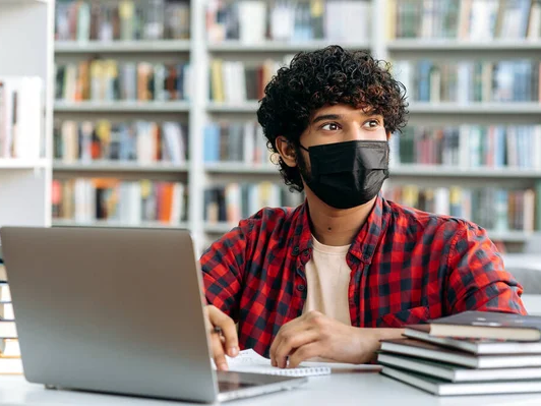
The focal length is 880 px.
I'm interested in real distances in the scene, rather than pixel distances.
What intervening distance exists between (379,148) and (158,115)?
144 inches

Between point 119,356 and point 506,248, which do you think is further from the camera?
point 506,248

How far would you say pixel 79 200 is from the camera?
5251 millimetres

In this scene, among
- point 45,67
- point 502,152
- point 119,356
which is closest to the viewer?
point 119,356

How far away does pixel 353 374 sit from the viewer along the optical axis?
4.56 ft

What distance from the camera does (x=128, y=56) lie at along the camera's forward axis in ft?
17.8

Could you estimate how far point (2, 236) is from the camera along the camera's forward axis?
1.24m

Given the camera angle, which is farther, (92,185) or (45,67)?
(92,185)

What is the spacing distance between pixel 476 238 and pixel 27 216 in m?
1.48

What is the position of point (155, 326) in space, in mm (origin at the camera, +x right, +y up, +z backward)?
(-152, -162, -1164)

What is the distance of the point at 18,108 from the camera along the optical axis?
250 cm

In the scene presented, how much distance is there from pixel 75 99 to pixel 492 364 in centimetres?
436

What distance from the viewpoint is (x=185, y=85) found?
16.7 feet

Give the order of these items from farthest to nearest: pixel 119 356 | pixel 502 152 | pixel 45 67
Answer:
pixel 502 152
pixel 45 67
pixel 119 356

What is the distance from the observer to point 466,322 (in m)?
1.27

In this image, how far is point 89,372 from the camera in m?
1.24

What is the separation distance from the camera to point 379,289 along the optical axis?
1.77 metres

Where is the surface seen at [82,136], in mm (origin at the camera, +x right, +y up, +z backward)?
(-1115, 393, -5251)

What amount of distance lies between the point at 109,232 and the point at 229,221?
12.9 ft

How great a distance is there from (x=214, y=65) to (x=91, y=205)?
111 centimetres

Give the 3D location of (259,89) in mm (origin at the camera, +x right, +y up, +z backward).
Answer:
(-61, 646, -5012)

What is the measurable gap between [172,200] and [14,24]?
8.42 ft
